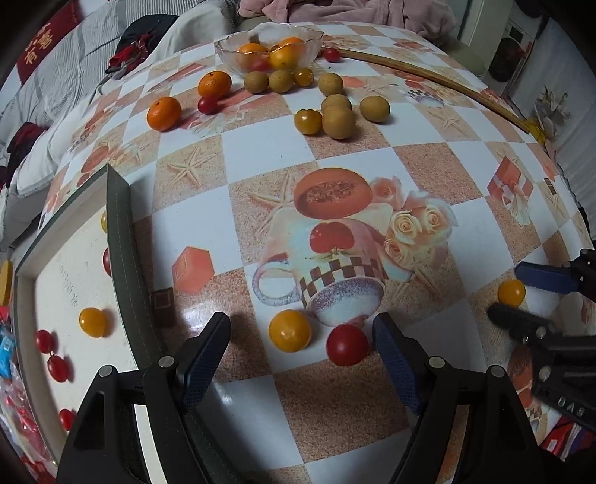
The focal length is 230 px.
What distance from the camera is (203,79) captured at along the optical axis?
0.17 m

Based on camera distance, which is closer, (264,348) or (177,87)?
(264,348)

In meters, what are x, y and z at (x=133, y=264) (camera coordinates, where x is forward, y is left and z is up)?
(0.126, 0.113, -0.007)

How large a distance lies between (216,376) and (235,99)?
9.75 inches

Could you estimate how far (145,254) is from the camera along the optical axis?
13.9 cm

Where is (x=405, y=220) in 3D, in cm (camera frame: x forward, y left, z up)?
(13.9, -7.0, 2.2)

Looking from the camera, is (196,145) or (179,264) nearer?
(179,264)

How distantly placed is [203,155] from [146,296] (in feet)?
0.39

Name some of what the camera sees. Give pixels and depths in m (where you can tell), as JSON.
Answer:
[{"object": "shallow white box", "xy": [67, 282]}, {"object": "red cherry tomato", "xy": [346, 343], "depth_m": 0.101}, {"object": "glass bowl", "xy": [268, 41]}, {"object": "yellow cherry tomato", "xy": [289, 330], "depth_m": 0.104}]

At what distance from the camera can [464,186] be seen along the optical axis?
0.15 m

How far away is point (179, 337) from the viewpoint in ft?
0.39

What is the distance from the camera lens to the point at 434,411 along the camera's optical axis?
4.7cm

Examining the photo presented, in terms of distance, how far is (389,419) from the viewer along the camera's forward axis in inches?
3.90

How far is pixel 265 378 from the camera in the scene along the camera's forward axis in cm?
11.1

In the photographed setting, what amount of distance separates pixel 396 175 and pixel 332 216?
0.203ft

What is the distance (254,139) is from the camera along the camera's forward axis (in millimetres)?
169

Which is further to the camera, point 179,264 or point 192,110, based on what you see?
point 192,110

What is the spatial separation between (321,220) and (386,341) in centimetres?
8.1
